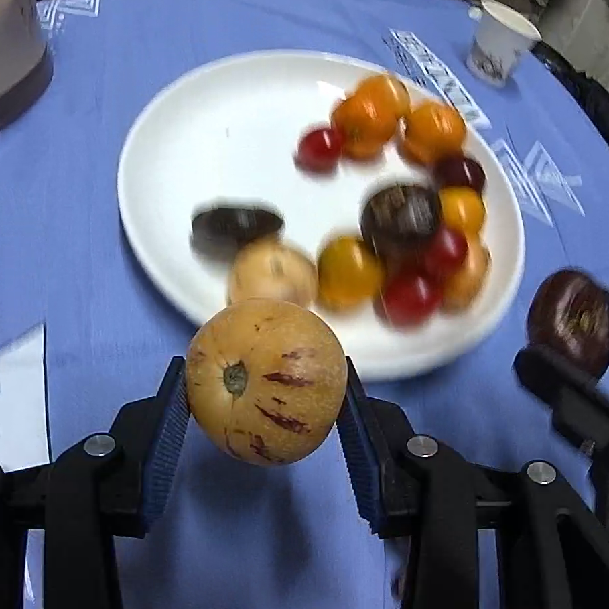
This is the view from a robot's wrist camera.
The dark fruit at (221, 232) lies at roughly 20.3 cm from the camera.
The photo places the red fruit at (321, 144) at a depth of 25.6 cm.
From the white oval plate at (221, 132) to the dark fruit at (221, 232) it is 11.2 cm.
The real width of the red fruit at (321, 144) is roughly 2.8 cm.
